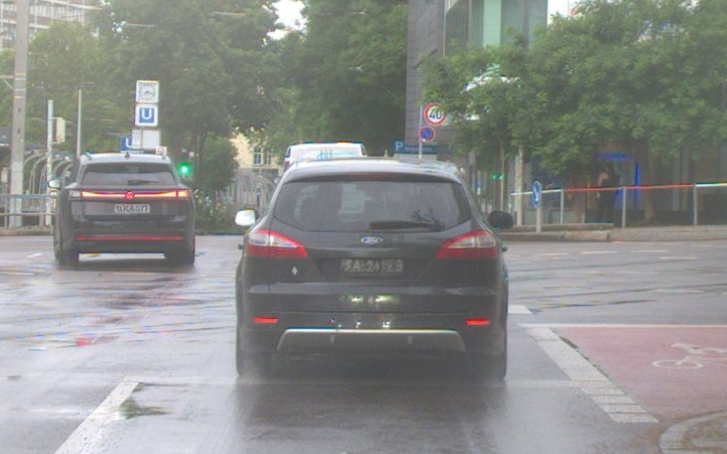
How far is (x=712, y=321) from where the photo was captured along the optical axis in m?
27.1

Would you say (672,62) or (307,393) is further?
(672,62)

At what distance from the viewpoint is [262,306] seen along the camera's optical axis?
63.0ft

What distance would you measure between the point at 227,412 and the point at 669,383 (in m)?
2.99

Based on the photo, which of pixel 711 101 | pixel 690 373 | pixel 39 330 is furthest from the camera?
pixel 711 101

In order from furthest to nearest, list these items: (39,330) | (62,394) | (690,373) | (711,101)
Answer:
(711,101) > (39,330) > (690,373) > (62,394)

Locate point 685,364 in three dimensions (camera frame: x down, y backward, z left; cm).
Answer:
(96, -2139, -226)

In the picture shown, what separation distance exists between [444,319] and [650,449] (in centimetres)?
391

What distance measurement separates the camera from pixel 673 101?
74.0 metres

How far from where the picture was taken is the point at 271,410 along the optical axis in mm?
17137

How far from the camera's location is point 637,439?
52.1 ft

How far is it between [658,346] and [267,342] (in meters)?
5.32

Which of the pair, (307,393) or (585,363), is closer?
(307,393)

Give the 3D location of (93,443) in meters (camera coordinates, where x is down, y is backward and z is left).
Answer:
(1.09, -15.50, 1.37)

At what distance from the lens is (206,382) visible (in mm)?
19128

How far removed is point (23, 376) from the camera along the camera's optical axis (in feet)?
63.7

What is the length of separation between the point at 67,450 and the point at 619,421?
360 cm

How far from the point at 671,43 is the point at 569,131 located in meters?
3.41

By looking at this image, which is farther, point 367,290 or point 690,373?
point 690,373

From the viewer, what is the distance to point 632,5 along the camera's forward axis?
244 ft

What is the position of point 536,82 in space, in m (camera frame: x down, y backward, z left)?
(-3.66, -77.43, -4.41)

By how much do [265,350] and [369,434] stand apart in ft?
11.6

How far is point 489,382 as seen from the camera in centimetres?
1935
